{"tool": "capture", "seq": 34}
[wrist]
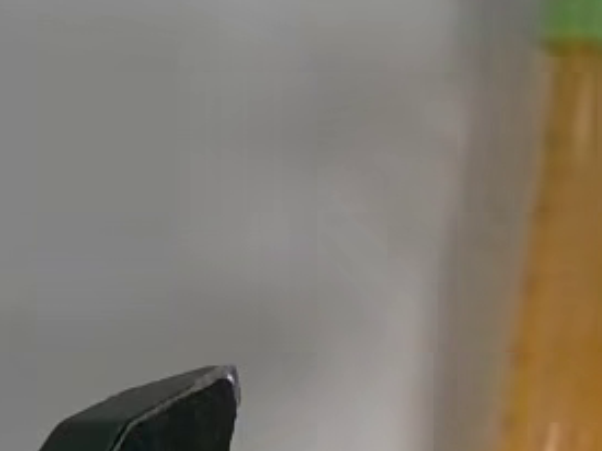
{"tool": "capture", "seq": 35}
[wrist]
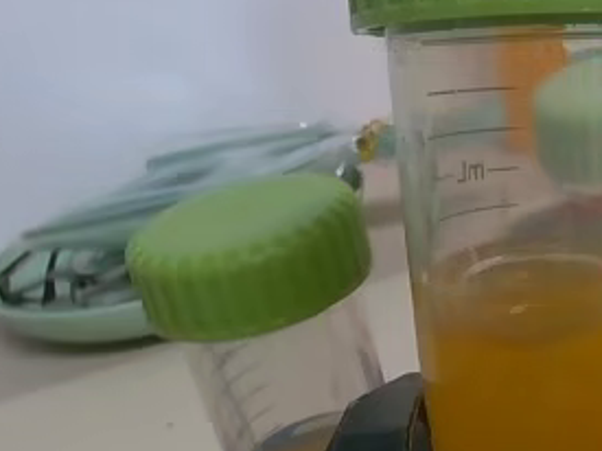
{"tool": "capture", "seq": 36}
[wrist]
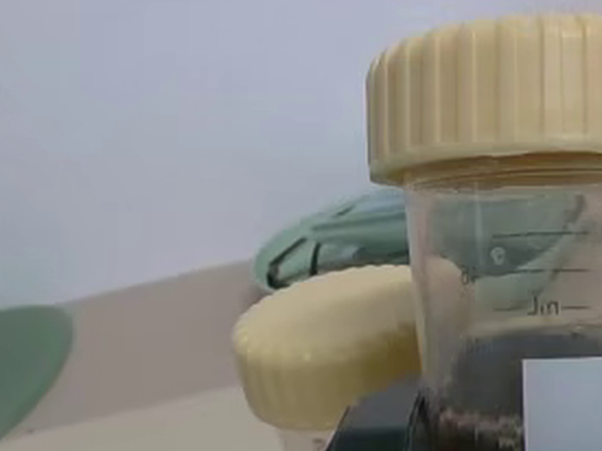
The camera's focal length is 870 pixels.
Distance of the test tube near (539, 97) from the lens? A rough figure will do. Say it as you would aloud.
Seven centimetres.
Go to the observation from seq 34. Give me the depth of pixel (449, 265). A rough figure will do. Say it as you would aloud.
Twelve centimetres.
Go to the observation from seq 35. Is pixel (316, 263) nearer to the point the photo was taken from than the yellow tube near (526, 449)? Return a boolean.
False
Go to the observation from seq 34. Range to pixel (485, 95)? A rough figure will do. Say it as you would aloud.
Twelve centimetres.
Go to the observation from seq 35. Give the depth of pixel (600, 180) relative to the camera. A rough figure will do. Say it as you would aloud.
Seven centimetres.
